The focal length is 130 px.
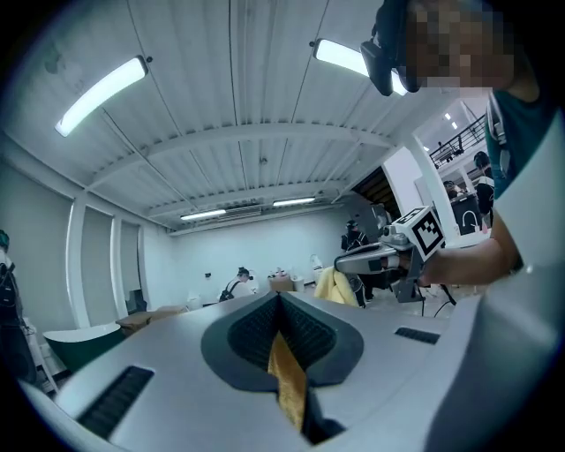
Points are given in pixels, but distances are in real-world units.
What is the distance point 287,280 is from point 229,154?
11.676ft

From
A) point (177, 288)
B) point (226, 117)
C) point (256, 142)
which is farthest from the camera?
point (177, 288)

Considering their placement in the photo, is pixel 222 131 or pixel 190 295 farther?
pixel 190 295

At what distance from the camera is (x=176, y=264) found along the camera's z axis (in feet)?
12.884

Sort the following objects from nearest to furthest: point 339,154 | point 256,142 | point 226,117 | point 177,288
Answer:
point 226,117, point 256,142, point 339,154, point 177,288

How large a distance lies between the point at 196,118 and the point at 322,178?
10.631ft

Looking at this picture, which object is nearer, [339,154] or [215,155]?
[215,155]

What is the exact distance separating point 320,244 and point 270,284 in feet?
7.873

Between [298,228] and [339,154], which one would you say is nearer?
[339,154]

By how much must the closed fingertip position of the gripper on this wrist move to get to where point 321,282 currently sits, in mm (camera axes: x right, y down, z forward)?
(67, 53, 126)

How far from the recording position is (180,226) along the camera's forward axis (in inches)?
167.33

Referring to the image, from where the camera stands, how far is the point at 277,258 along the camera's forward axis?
15.226 ft

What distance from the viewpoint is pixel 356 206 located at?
16.631 ft

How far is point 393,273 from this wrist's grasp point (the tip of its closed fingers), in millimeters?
199

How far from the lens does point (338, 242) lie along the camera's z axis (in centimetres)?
520.3

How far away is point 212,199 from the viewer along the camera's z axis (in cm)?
307.5

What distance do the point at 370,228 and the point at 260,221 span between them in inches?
143.97

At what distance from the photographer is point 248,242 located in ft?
15.192

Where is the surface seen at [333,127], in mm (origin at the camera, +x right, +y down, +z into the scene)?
(827, -1600, 1798)

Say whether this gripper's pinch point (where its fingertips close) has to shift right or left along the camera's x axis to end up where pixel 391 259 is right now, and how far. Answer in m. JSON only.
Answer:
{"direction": "right", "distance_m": 0.163}

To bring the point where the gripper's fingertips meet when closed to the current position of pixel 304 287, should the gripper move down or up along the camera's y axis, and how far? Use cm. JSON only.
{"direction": "down", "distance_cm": 194.1}

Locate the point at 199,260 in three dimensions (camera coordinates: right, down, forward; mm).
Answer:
(-2893, 1231, 4188)

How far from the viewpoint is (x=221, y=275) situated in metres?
4.212

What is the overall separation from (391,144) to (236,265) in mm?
5470

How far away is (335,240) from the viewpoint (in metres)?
5.179

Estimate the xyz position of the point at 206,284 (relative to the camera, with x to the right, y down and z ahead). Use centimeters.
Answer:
(-263.7, 204.2, 404.9)

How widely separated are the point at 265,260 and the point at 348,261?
14.968 feet
